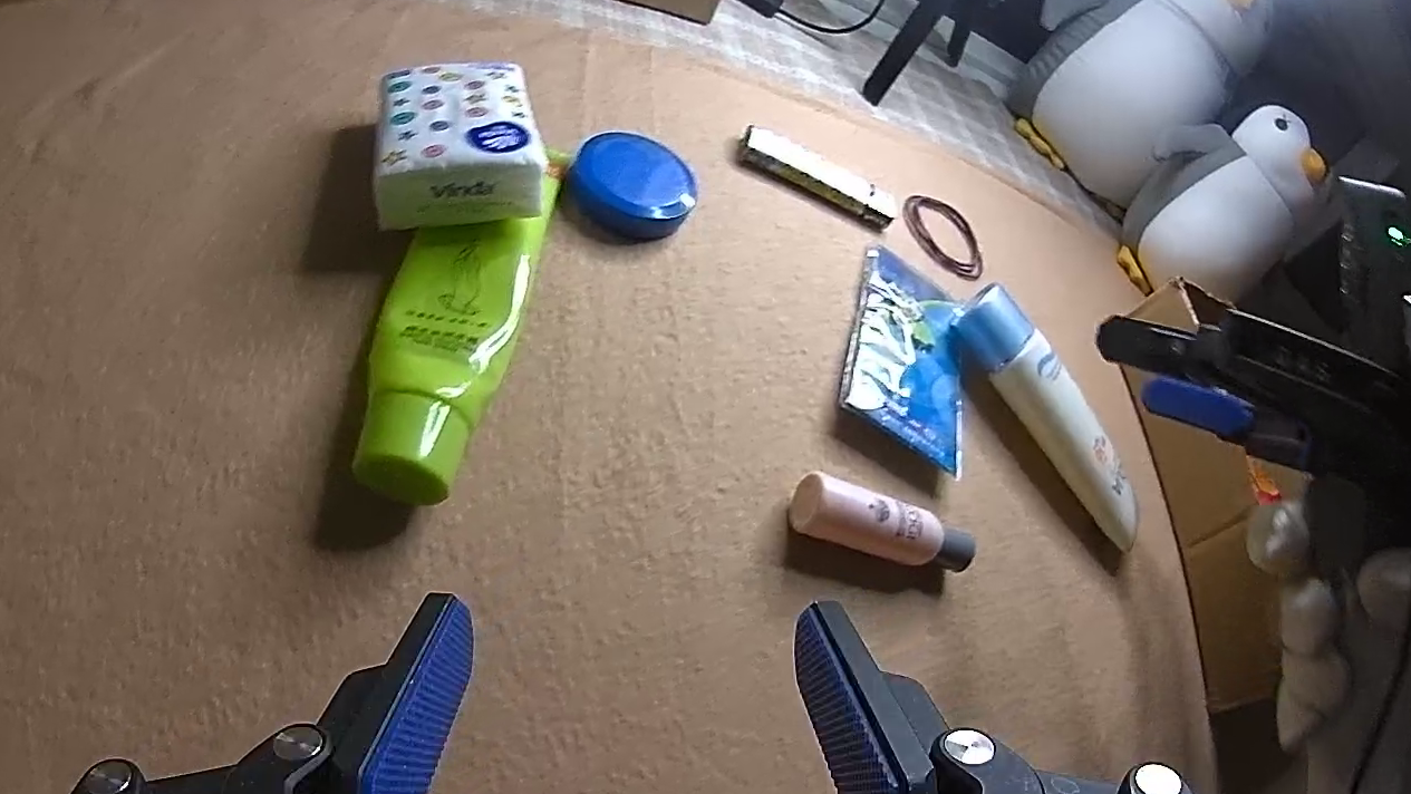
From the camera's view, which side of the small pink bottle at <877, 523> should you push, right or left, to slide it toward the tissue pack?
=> Right
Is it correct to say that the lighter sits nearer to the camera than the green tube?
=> No
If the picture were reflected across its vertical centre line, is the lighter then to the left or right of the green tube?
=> Left
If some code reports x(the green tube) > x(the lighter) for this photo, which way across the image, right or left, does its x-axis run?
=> Left
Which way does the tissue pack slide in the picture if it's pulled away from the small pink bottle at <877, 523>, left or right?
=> Left
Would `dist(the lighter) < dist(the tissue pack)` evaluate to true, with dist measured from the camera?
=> No
